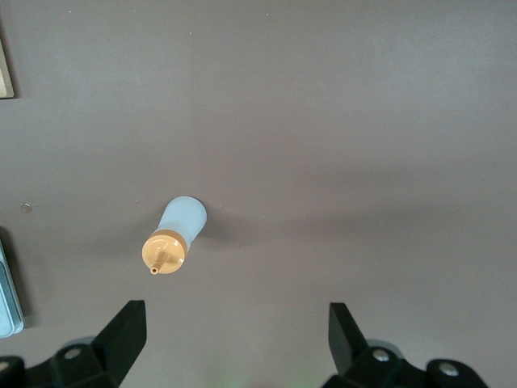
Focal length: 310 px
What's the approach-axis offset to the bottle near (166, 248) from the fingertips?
21.5 centimetres
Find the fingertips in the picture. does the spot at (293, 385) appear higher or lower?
Lower
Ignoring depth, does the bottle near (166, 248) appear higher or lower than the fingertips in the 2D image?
Higher
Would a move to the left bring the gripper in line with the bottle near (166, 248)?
Yes
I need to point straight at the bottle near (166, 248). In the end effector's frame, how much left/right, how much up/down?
Left: 10.2 centimetres, then down: 3.0 centimetres
